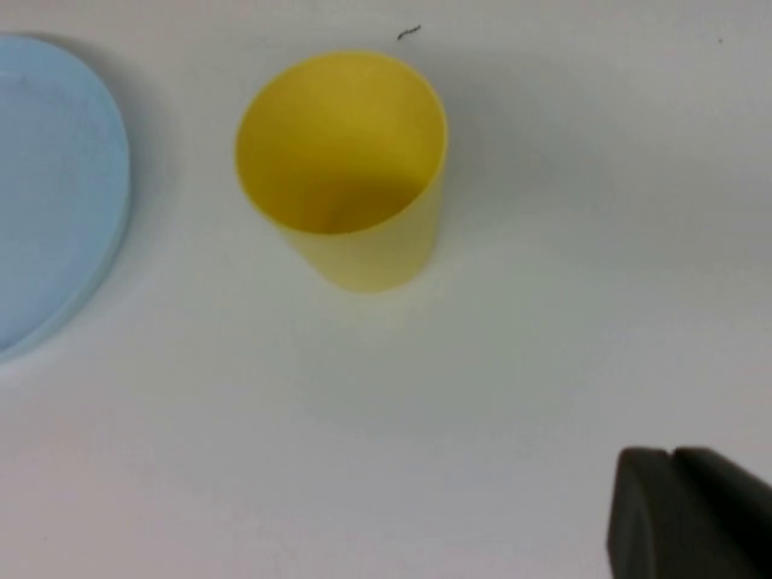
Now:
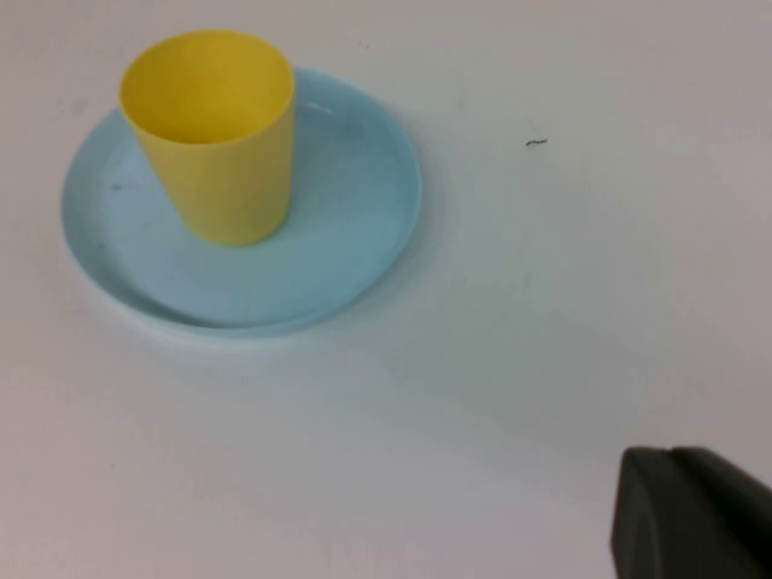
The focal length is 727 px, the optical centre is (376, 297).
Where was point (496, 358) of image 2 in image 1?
[423, 335]
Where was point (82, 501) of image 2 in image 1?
out of view
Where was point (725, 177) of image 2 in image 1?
[634, 43]
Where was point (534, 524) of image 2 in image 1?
[496, 504]
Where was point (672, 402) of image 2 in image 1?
[615, 331]
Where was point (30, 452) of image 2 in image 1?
out of view
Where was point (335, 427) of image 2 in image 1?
[275, 458]
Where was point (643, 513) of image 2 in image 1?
on the gripper
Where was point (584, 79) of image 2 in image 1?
out of view
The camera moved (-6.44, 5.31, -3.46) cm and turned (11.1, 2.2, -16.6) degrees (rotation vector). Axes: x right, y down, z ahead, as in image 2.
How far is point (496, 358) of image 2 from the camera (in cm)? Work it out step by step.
Match in image 1: (423, 335)
Lens distortion: small
Corrected for the turn = (423, 335) rotated by (-11.1, -2.2, 16.6) degrees = (362, 486)
Parallax in x = 362 - 496 = -134 px
Pixels from centre = 362 - 376 = -14 px
Depth = (focal length * move right - pixels from centre * move ahead) / parallax = (727 * (-6.44) - (-14) * (-3.46)) / (-134) = (-4681.88 - 48.44) / (-134) = -4730.32 / (-134) = 35.3 cm
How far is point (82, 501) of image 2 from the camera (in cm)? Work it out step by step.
Match in image 1: out of view, so can't triangulate
Depth: about 31.6 cm
